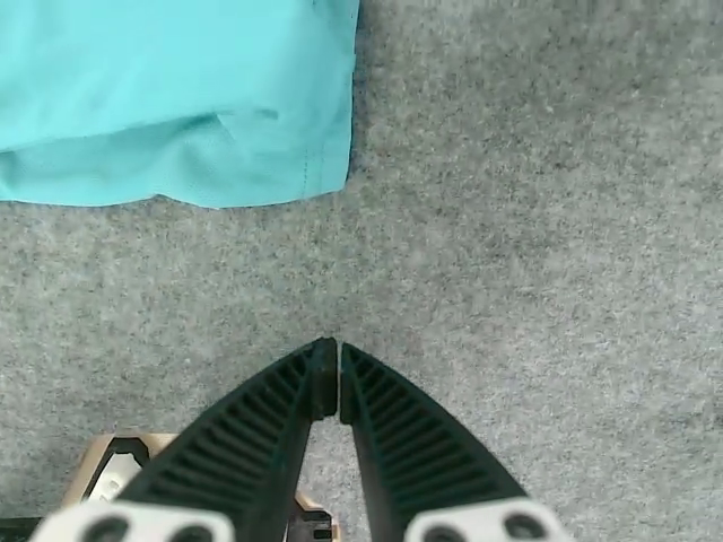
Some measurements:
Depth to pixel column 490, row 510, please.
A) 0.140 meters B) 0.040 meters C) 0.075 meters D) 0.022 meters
C)
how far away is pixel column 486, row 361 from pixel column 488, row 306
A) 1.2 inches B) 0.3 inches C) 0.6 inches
A)
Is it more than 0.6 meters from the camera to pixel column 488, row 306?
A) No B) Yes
A)
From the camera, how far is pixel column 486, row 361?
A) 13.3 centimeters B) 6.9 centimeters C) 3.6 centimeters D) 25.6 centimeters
D)
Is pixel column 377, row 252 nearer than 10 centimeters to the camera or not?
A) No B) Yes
A)
